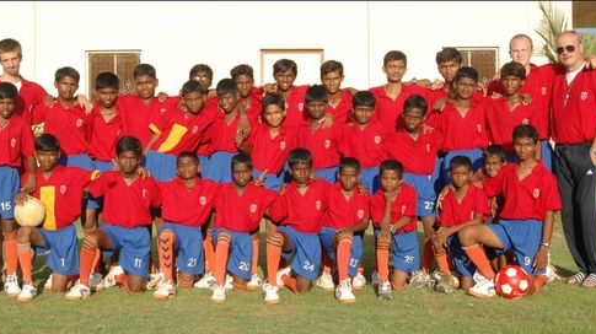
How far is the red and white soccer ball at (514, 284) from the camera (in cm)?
555.9
